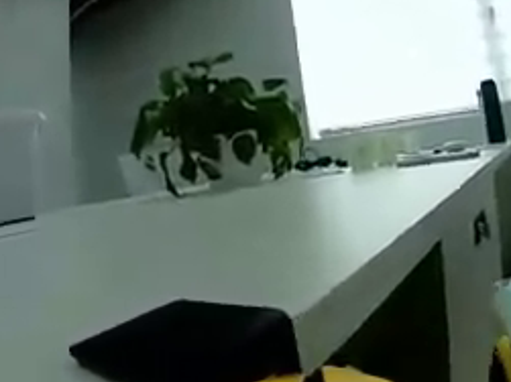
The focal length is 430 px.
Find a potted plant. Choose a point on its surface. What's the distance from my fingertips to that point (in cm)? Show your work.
Where the fingertips would meet: pixel (302, 328), depth ≈ 12.4 cm
Potted plant: pixel (208, 116), depth ≈ 95.0 cm
Forward = object depth − fingertip depth = 95.0 − 12.4 = 82.6 cm
Right of the fingertips ≈ -23.0 cm
Down from the fingertips ≈ -15.7 cm
Distance = √(forward² + right² + down²) = √(82.6² + (-23.0)² + (-15.7)²) = 87.2 cm
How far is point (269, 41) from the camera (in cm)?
281.0
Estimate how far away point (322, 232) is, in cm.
27.5
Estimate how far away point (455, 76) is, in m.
2.270
